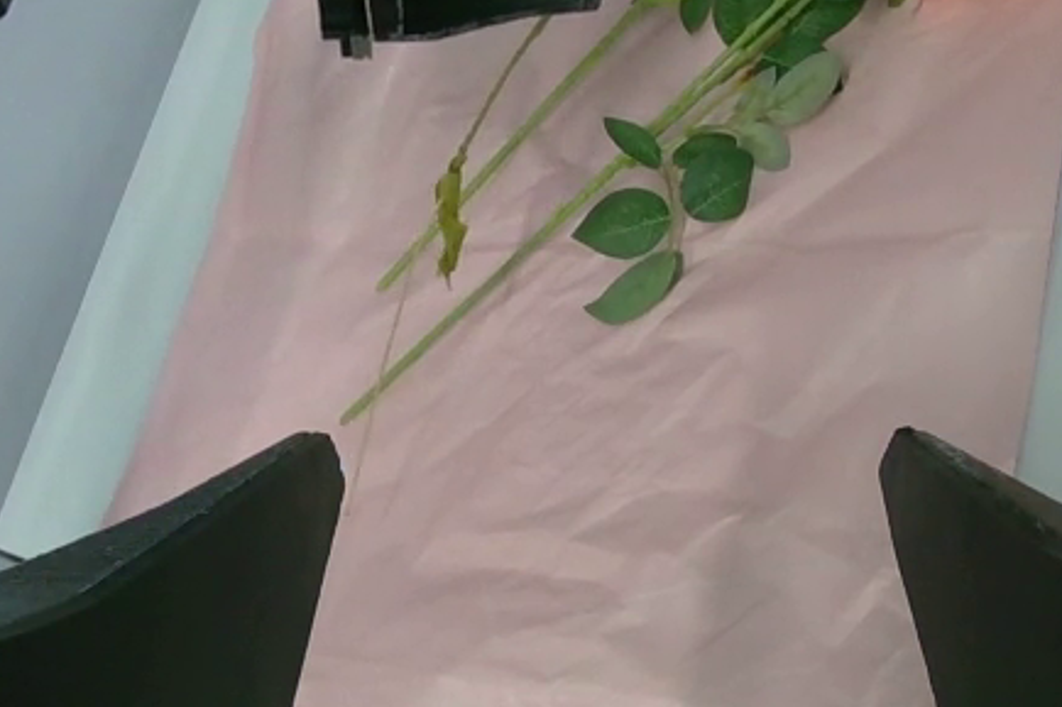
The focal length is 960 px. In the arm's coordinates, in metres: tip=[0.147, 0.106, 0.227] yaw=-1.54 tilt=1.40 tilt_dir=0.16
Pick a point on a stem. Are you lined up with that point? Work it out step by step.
Stem: pixel (617, 167)
Going straight down, the gripper lands at: (990, 634)
Offset right in the picture ~ -0.132 m
Offset up in the picture ~ 0.228 m
Picture right, in the arm's axes = (cos(yaw), sin(yaw)) = (cos(-1.54), sin(-1.54)) = (0.031, -1.000)
Picture up, in the arm's axes = (-sin(yaw), cos(yaw)) = (1.000, 0.031)
Move = offset right * picture right + offset up * picture up = -0.132 * (0.031, -1.000) + 0.228 * (1.000, 0.031) = (0.224, 0.139) m
Goal = tip + move = (0.147, 0.106) + (0.224, 0.139) = (0.371, 0.245) m
Distance to move = sqrt(0.224**2 + 0.139**2) = 0.264 m
Lined up (within 0.02 m)? 0.264 >= 0.02, so no
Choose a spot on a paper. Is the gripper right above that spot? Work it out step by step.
Paper: pixel (617, 634)
Going straight down, the gripper lands at: (990, 634)
Offset right in the picture ~ -0.139 m
Offset up in the picture ~ 0.014 m
Picture right, in the arm's axes = (cos(yaw), sin(yaw)) = (cos(-1.54), sin(-1.54)) = (0.031, -1.000)
Picture up, in the arm's axes = (-sin(yaw), cos(yaw)) = (1.000, 0.031)
Move = offset right * picture right + offset up * picture up = -0.139 * (0.031, -1.000) + 0.014 * (1.000, 0.031) = (0.010, 0.139) m
Goal = tip + move = (0.147, 0.106) + (0.010, 0.139) = (0.157, 0.245) m
Distance to move = sqrt(0.010**2 + 0.139**2) = 0.139 m
Lined up (within 0.02 m)? 0.139 >= 0.02, so no
